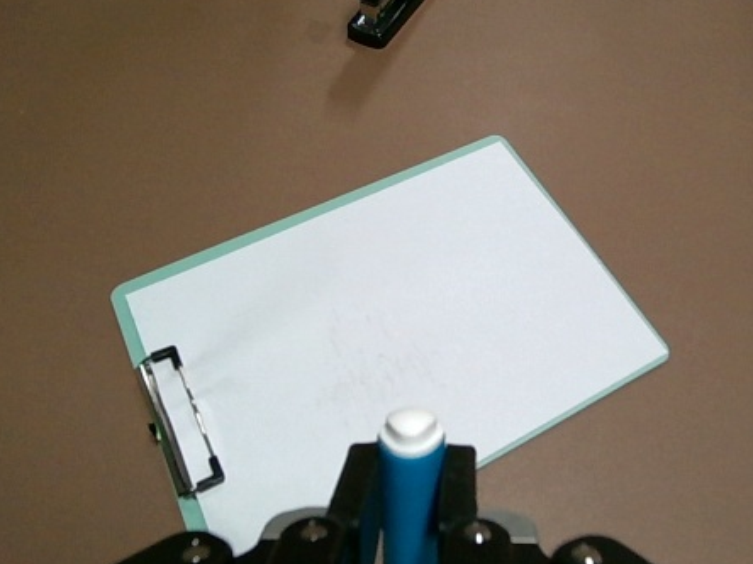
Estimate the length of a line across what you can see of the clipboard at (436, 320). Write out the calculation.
Actual size: about 30.9 cm
Edge pixels: (154, 433), (596, 256)
Size in the image = sqrt((596 - 154)^2 + (433 - 256)^2) = 476 px
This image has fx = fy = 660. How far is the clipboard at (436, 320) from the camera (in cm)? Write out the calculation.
Depth = focal length * actual size / size in the image = 660 * 30.9 / 476 = 42.8 cm
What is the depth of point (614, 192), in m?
0.508
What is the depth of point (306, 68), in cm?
56.6
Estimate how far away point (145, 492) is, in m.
0.372
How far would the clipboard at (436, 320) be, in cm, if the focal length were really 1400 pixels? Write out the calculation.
Depth = focal length * actual size / size in the image = 1400 * 30.9 / 476 = 90.9 cm
